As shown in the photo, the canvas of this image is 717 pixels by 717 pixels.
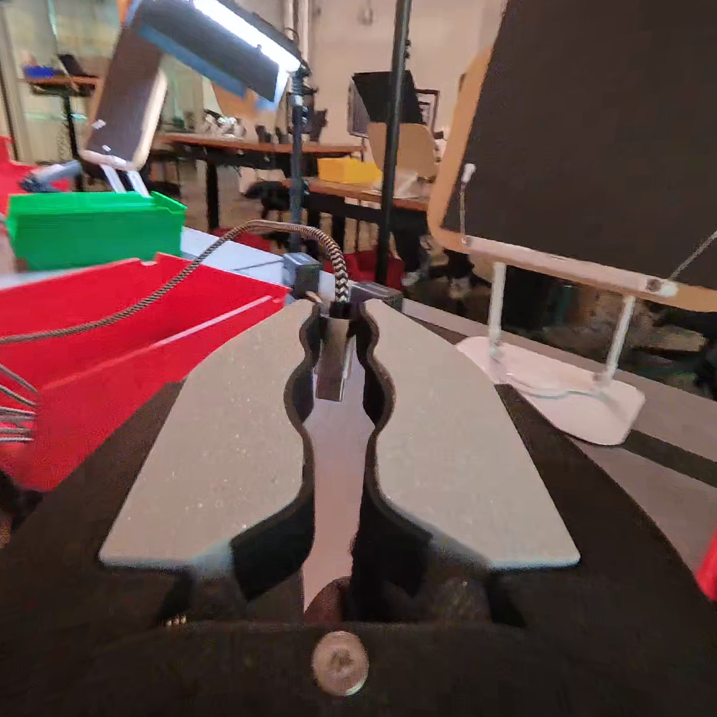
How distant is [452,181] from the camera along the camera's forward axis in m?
0.57

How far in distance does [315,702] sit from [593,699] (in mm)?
28

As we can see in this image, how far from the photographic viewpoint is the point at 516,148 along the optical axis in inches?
20.29

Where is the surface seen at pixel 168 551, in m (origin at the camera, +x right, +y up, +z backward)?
(-0.026, -0.026, -0.065)

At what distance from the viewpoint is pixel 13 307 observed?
0.46 metres

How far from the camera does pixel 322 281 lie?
0.88m

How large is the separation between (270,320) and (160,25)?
2.701 ft

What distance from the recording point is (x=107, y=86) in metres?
1.16

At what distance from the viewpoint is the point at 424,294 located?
2.81 meters

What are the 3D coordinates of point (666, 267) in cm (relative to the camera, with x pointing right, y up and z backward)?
(27.7, 8.6, -44.0)

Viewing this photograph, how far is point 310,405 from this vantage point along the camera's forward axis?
4.32 inches

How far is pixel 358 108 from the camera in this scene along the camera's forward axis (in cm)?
307.4

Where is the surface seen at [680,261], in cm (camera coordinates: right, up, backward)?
(28.6, 9.0, -43.4)

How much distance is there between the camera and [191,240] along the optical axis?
3.520 feet
